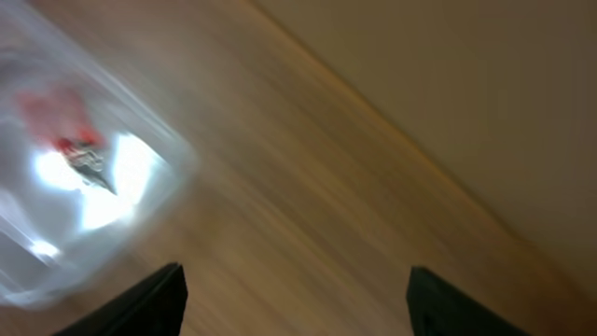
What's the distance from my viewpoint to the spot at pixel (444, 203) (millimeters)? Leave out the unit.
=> 464
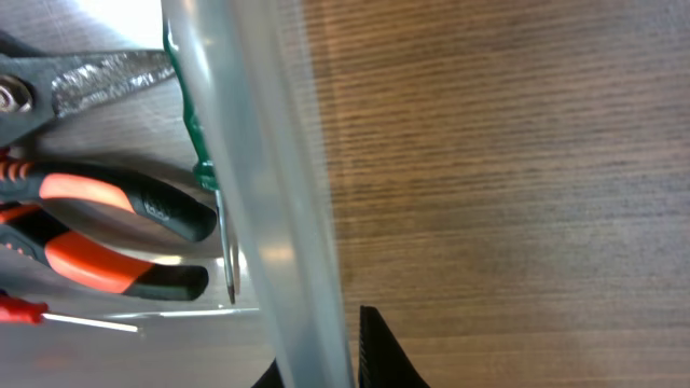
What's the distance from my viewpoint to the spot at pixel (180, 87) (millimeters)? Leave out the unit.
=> 119
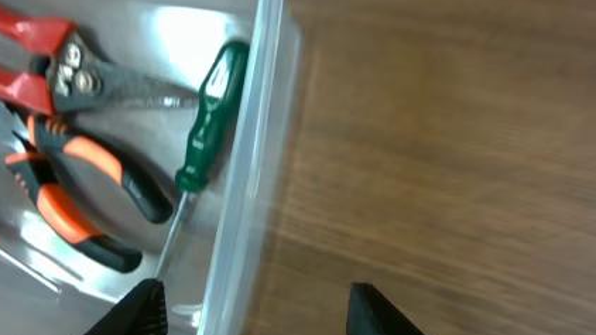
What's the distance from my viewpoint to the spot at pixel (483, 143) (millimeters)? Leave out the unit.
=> 202
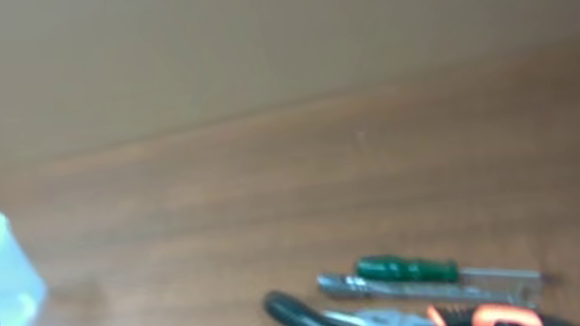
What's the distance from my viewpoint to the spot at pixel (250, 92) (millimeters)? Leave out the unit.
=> 664
